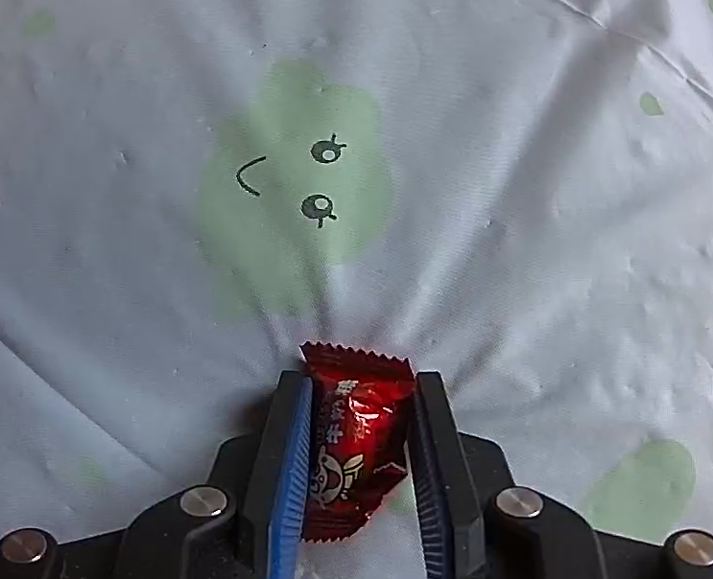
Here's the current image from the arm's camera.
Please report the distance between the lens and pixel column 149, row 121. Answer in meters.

0.139

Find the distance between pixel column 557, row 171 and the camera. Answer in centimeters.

14.2

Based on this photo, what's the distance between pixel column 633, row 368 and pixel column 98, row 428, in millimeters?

125

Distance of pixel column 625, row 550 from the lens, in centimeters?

7.1

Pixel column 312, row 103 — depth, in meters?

0.143

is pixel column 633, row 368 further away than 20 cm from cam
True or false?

False

